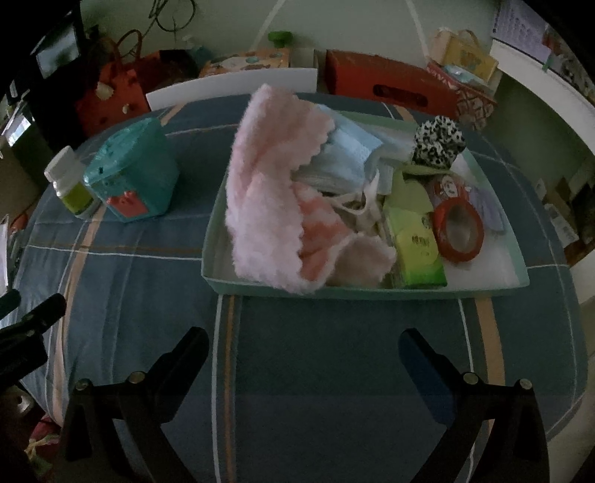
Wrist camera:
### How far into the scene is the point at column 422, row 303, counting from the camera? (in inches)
About 6.6 in

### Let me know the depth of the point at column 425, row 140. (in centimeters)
About 16.9 cm

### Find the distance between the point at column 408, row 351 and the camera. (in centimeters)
About 9.0 cm

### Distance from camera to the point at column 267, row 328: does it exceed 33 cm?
No

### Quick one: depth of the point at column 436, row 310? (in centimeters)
About 16.6 cm

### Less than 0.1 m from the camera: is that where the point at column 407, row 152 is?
No

